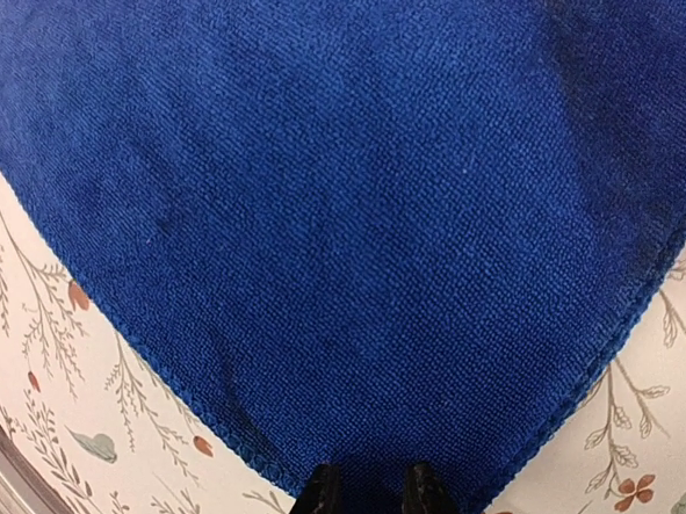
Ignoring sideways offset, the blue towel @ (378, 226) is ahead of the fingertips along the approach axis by 16 mm.
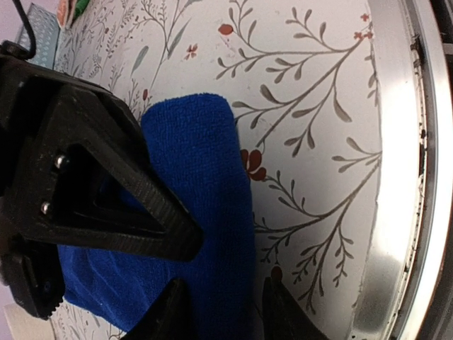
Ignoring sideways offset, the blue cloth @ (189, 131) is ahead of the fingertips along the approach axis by 20 mm.
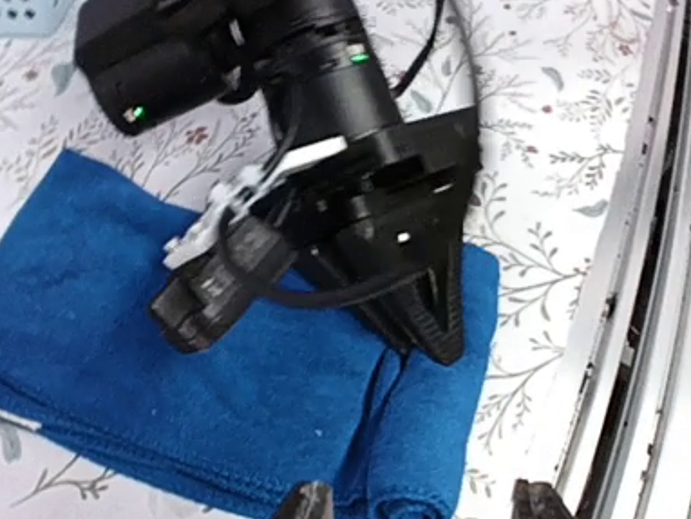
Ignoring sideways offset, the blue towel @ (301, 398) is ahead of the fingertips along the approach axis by 130 mm.
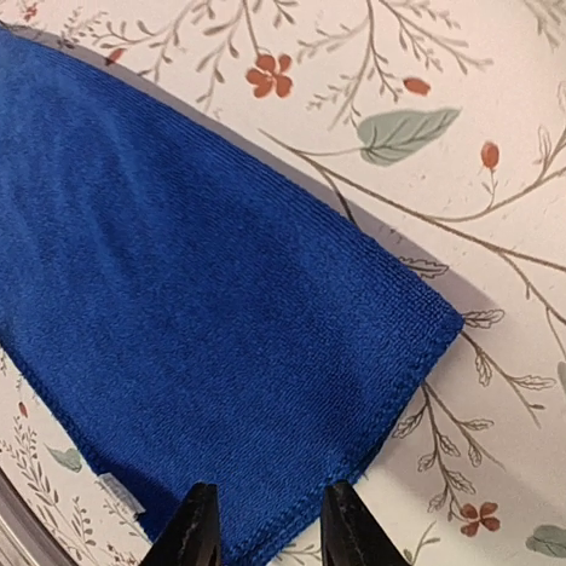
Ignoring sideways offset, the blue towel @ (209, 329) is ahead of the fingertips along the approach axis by 56 mm.
